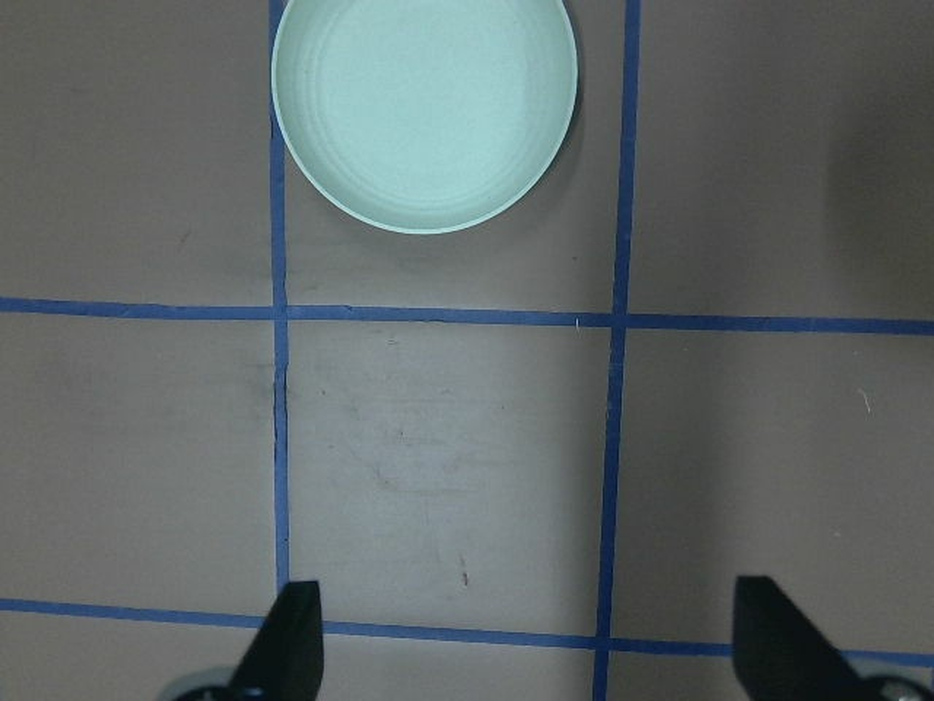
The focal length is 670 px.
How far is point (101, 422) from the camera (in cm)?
51.0
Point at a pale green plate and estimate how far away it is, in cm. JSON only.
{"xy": [423, 110], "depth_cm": 46.1}
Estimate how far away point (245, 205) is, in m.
0.482
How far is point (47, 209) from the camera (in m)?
0.494
